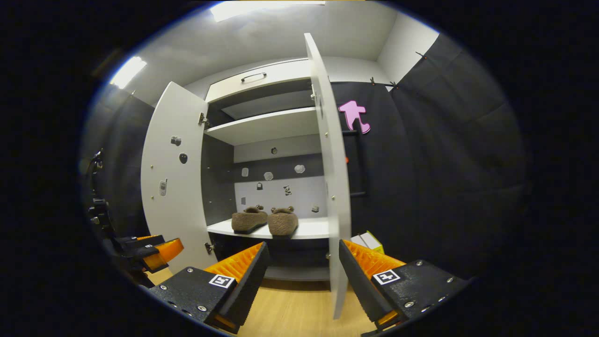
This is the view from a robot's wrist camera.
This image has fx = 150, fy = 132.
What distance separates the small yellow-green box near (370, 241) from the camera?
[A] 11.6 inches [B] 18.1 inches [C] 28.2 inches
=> B
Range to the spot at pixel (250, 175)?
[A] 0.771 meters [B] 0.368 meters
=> A
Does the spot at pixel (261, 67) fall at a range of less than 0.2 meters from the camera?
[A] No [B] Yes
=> A
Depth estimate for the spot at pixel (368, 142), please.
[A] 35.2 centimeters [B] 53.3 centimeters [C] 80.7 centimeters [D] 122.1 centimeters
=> C
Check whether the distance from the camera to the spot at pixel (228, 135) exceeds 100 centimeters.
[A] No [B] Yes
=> A
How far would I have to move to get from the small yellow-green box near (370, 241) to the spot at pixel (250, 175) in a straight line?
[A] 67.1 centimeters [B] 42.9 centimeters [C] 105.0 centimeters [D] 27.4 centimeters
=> A
